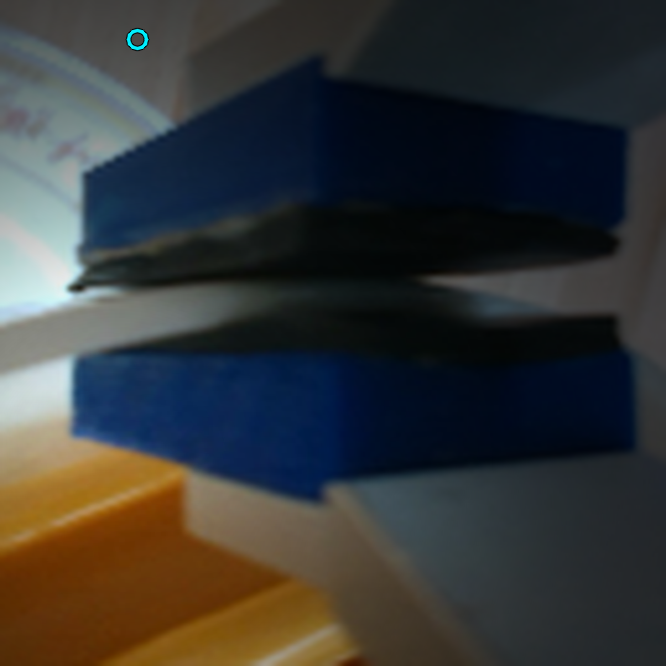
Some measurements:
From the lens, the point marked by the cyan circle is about 0.238 m away.
